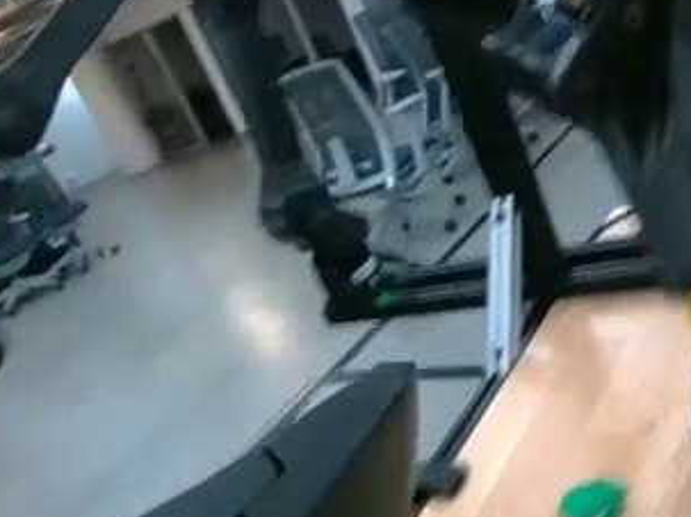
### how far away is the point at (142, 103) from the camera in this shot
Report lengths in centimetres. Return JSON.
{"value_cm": 544.8}

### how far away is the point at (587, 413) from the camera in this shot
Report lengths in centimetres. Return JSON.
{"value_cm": 48.6}

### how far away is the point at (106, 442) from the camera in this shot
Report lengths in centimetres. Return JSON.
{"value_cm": 293.8}

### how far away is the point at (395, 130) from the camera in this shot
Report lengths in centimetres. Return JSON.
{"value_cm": 374.2}

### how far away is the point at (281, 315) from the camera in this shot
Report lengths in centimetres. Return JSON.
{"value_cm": 337.3}

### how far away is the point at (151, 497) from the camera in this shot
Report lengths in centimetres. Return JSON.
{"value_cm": 240.8}

